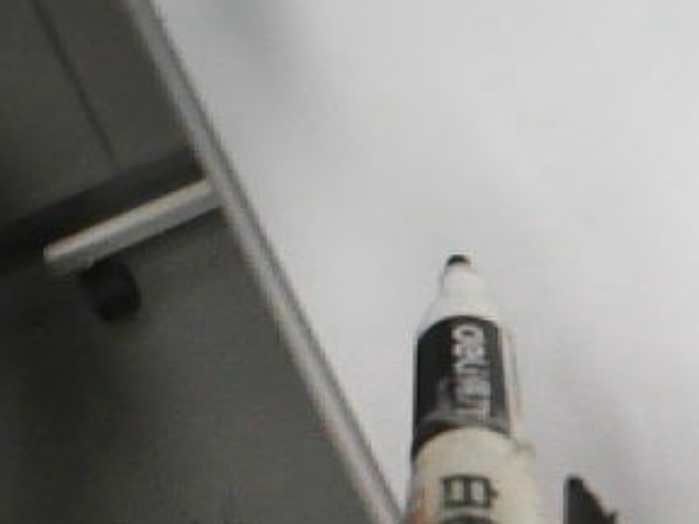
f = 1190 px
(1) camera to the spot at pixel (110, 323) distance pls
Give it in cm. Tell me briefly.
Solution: Roughly 123.2 centimeters.
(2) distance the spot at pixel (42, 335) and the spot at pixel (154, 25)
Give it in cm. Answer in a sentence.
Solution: That's roughly 71.2 centimeters.
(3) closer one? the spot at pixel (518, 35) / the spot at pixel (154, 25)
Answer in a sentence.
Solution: I'd say the spot at pixel (518, 35).
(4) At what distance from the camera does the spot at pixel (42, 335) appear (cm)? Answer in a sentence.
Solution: The camera is 122.6 centimeters from the spot at pixel (42, 335).
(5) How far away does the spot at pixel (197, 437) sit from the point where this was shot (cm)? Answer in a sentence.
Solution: It's 117.4 centimeters away.
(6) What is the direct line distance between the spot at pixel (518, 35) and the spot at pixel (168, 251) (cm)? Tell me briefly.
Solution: Just about 92.4 centimeters.
